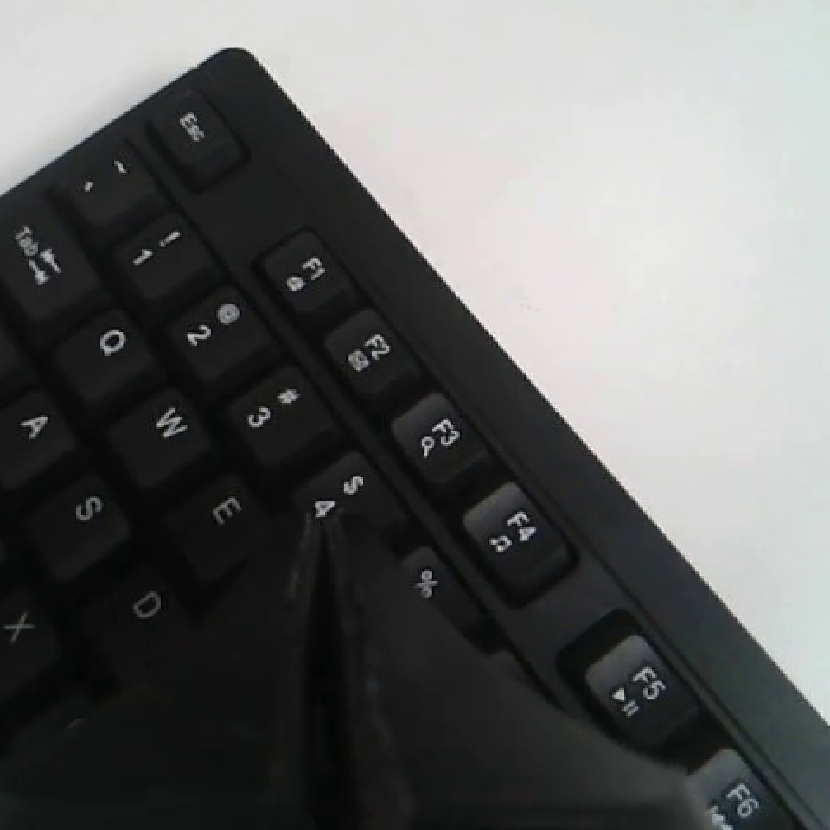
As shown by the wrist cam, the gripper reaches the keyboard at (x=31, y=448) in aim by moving up.
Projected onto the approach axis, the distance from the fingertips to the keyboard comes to 3 centimetres.
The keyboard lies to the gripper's left.
